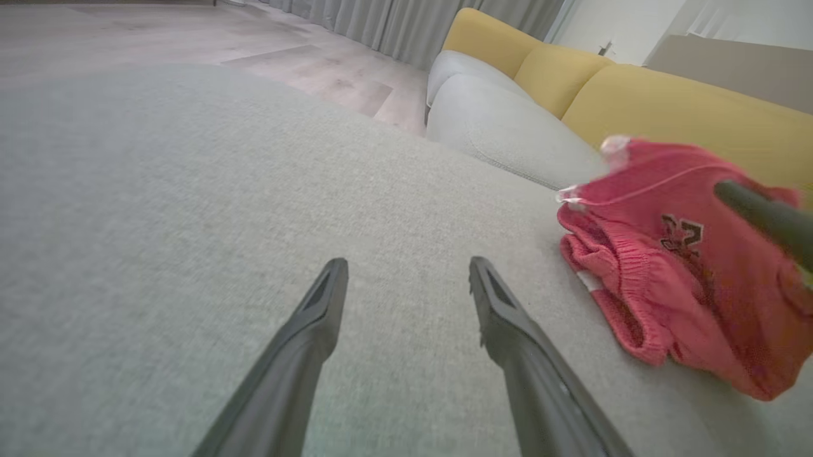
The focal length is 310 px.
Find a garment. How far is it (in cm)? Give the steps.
Location: (660, 280)
Endpoints: (656, 365), (722, 160)
Apparent span = sqrt((722 - 656)**2 + (365 - 160)**2) = 215 px
Actual span ~ 13.9 cm
Depth = focal length * actual span / apparent span = 310 * 13.9 / 215 = 20.0 cm
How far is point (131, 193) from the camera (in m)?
0.17
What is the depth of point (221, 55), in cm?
145.6
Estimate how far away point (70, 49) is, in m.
1.00
